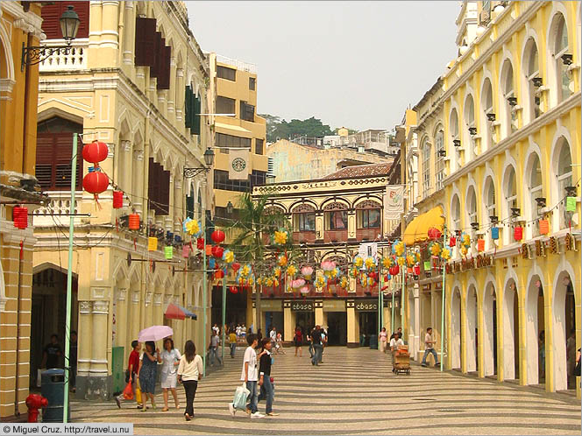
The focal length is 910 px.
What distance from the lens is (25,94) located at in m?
18.2

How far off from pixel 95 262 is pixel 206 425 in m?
8.31

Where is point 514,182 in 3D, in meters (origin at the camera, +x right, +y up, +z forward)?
(6.95, 1.11, 28.30)

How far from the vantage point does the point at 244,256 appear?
53.7m

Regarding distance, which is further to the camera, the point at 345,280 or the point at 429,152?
the point at 345,280

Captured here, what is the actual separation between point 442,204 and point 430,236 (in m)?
4.78

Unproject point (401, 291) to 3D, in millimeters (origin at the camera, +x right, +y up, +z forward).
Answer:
(6518, -4389, 53847)

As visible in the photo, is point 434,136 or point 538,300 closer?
point 538,300

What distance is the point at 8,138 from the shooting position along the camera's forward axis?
1736 centimetres

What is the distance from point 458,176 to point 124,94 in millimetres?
14090

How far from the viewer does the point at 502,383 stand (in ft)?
91.3

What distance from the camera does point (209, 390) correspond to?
25.7 metres

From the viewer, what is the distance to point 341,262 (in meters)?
64.1

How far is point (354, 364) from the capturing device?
39.8 meters

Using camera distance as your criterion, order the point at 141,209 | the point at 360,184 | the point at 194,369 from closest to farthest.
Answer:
1. the point at 194,369
2. the point at 141,209
3. the point at 360,184

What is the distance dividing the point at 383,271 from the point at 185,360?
35857 millimetres

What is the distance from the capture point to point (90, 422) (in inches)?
675

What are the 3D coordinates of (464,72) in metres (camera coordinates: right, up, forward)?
(6.25, 5.27, 32.82)

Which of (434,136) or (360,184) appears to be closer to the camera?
(434,136)

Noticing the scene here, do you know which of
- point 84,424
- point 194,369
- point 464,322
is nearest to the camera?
point 84,424

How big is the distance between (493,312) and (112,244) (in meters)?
13.7

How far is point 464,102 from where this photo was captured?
33.2 metres

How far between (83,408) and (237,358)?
26.2 m
